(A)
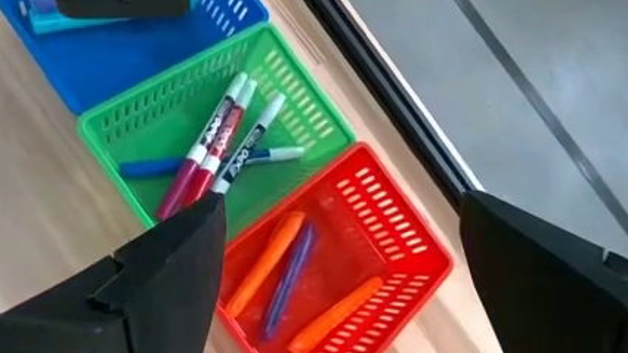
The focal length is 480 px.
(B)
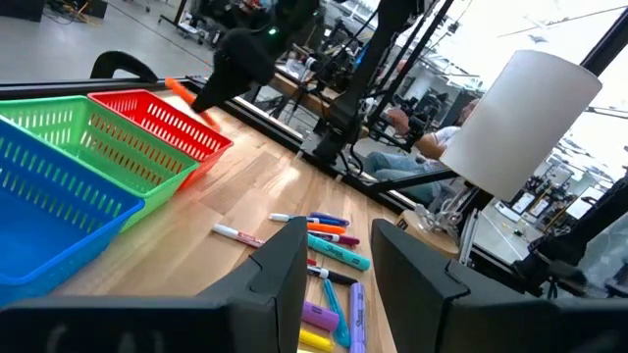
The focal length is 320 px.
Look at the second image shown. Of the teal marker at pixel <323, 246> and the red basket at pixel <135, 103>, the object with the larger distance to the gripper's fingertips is the red basket.
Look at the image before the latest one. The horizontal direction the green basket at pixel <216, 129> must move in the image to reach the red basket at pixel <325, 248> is right.
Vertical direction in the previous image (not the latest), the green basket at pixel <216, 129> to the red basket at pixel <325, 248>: down.
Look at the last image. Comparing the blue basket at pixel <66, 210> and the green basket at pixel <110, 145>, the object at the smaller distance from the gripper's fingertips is the blue basket.
